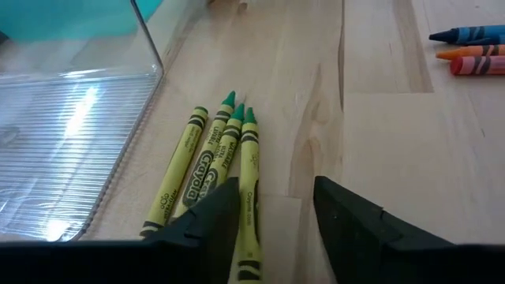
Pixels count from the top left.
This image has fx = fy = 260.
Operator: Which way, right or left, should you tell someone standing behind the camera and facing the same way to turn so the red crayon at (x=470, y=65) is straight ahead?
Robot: right
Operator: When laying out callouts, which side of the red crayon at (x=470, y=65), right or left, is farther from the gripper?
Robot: right
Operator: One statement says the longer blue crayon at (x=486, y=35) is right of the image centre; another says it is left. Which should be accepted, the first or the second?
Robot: the first
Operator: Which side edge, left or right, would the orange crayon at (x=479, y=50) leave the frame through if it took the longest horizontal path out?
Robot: left
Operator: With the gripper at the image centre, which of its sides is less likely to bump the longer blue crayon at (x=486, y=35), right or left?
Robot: left
